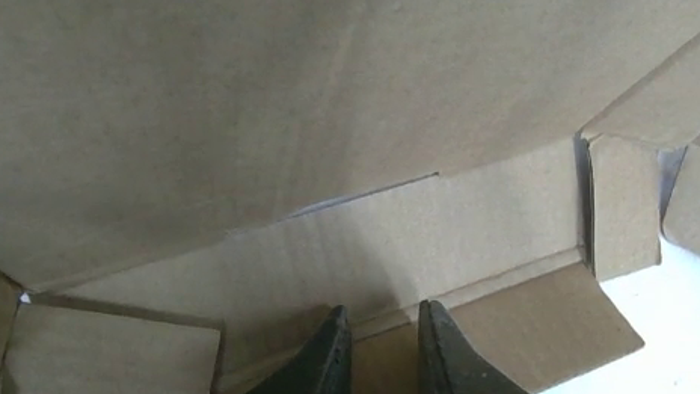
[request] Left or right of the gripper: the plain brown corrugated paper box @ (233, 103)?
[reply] Left.
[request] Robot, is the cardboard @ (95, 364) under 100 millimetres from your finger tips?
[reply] Yes.
